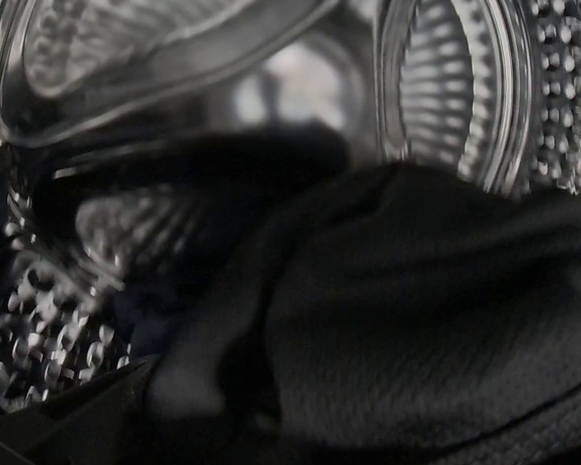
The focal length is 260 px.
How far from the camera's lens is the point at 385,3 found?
4.75 inches

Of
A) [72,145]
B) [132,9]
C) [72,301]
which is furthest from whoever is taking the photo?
[72,301]

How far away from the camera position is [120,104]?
0.457 ft

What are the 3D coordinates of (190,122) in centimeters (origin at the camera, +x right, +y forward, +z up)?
(-6.4, 15.0, 7.0)

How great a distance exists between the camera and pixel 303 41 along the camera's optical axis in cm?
12.8

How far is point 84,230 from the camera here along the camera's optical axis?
0.18 metres

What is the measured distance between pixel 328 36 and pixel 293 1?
2.9cm

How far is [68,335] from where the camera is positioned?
0.16m

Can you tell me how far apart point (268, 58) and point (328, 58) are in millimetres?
36

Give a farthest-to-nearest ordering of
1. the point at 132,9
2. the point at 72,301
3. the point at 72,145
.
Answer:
the point at 72,301 > the point at 72,145 > the point at 132,9

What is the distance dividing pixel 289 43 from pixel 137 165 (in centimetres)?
13.0

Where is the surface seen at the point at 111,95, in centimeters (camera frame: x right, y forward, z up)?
(-11.9, 13.6, 9.1)

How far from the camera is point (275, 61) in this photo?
0.13 m

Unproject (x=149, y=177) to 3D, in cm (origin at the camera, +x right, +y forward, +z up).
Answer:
(-10.1, 16.8, 3.9)

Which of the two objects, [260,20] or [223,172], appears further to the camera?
[223,172]

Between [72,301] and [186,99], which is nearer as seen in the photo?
[186,99]

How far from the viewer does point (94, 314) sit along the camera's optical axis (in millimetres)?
193

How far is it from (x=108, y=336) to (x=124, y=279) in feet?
0.18

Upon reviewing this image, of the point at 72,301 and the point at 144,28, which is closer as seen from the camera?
the point at 144,28

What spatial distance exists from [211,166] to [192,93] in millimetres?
49

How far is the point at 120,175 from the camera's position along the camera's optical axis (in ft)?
0.54

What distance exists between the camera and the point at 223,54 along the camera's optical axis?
128 millimetres

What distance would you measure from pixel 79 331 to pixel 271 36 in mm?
261
